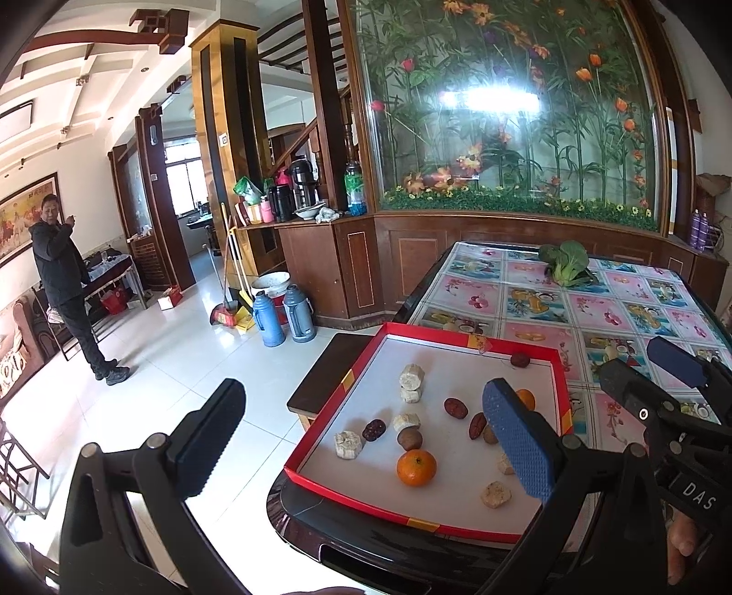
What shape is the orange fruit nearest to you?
It is round, like a slightly flattened ball.
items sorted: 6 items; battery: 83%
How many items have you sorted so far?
6 items
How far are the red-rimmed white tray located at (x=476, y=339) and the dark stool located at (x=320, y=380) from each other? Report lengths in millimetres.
501
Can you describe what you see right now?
I see a red-edged white tray of fruit, dates and pale chunks on a table between my gripper's jaws, with a person in dark clothes standing across a bright tiled room.
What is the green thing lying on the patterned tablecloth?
A leafy green vegetable
